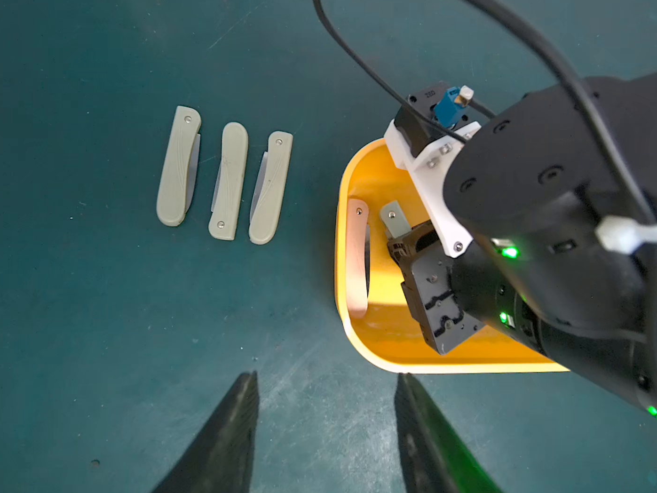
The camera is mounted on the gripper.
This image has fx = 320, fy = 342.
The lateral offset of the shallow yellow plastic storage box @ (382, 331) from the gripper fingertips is four centimetres right.
